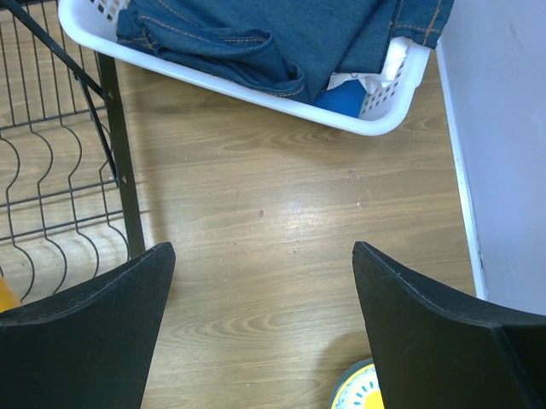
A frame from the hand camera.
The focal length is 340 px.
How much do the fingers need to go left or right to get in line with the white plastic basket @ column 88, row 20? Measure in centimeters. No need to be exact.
left by 18
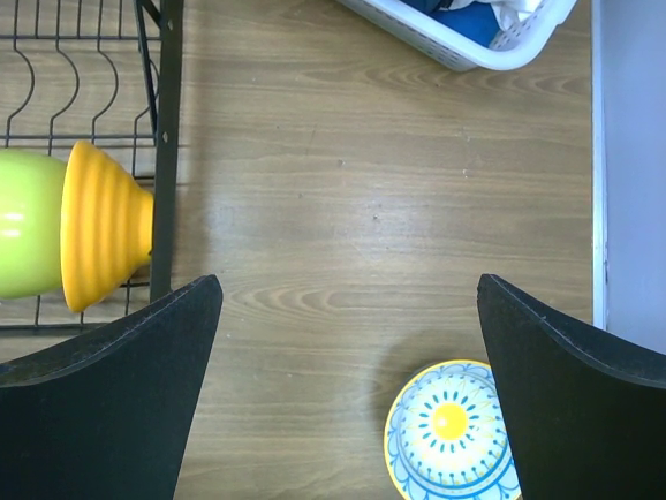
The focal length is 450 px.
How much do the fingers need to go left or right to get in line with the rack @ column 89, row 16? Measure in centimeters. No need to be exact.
left by 25
